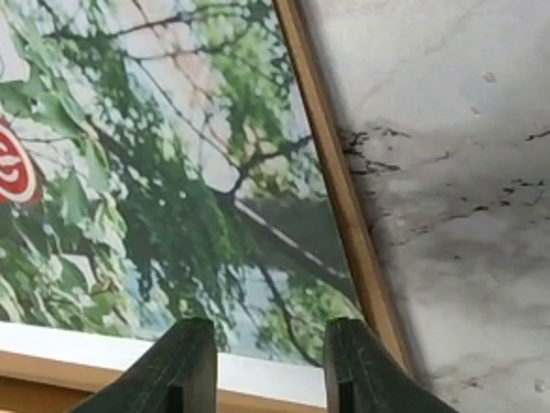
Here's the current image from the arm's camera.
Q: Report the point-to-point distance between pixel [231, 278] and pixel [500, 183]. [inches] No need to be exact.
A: Straight line: 3 inches.
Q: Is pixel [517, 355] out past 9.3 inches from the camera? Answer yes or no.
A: No.
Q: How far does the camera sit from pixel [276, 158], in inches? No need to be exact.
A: The camera is 6 inches from pixel [276, 158].
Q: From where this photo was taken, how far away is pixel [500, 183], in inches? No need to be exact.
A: Maybe 5 inches.
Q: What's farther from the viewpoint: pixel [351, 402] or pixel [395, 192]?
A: I'd go with pixel [395, 192].
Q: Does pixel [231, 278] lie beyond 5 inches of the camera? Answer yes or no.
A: Yes.
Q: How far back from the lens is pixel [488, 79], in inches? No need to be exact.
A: 5 inches, roughly.
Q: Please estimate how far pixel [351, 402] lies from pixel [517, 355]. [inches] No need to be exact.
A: I get 3 inches.
